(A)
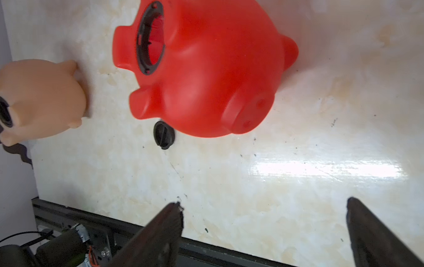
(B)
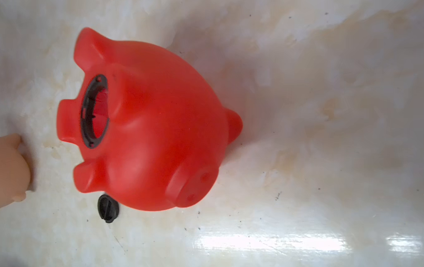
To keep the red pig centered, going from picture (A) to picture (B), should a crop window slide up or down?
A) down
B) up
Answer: A
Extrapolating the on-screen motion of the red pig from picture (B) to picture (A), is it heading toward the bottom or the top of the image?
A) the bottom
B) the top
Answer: B
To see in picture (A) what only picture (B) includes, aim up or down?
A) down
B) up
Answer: B
